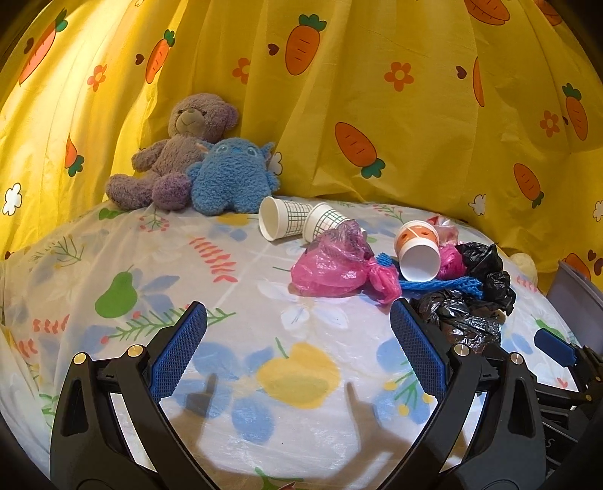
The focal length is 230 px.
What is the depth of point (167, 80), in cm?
46.5
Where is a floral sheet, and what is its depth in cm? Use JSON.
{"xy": [306, 390], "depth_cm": 14.4}
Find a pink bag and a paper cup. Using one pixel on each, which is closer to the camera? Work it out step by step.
Pink bag: at (338, 262), depth: about 24.2 cm
Paper cup: at (281, 218), depth: about 33.6 cm
Compare the depths: 24.2 < 33.6
Closer: pink bag
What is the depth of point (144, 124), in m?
0.50
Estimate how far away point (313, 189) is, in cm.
50.6
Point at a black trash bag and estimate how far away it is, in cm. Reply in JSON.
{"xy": [444, 308], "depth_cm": 18.4}
